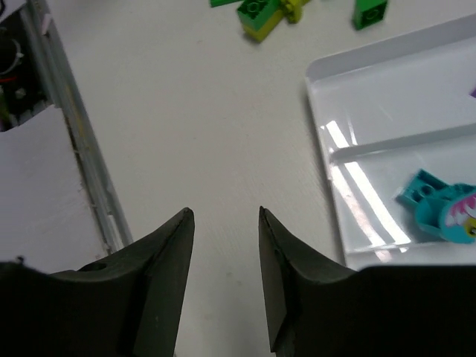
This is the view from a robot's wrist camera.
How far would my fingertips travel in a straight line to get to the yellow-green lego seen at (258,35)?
Around 11.9 inches to the yellow-green lego seen at (258,35).

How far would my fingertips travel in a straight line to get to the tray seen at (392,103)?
Around 10.6 inches to the tray seen at (392,103).

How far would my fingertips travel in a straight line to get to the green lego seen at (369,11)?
Around 12.6 inches to the green lego seen at (369,11).

